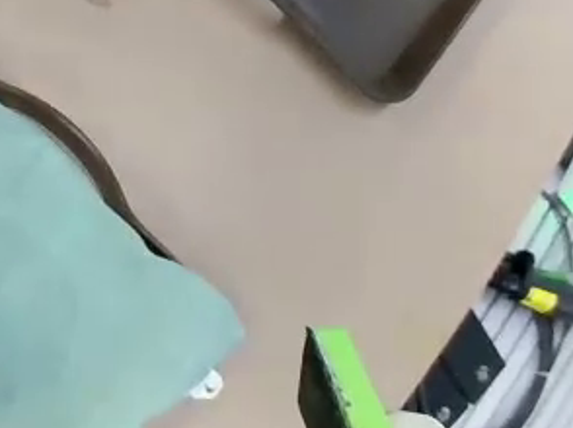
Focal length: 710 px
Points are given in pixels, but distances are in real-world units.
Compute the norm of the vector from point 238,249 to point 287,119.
9.6 centimetres.

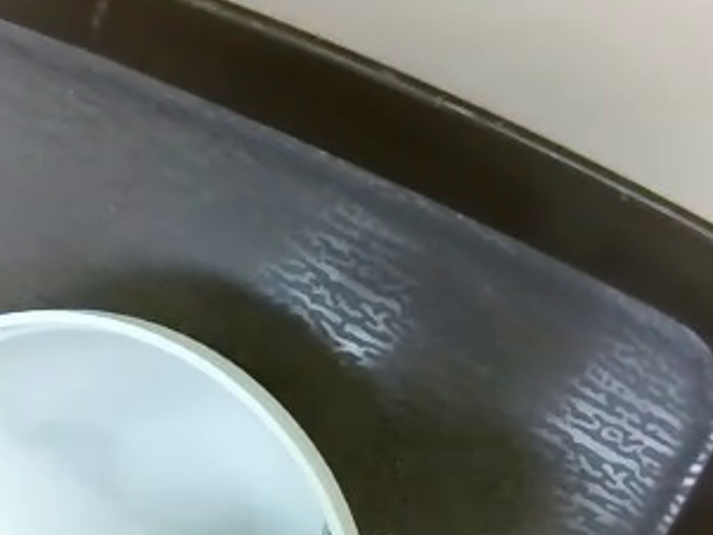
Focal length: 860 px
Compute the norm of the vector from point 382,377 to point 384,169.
4.6 centimetres.

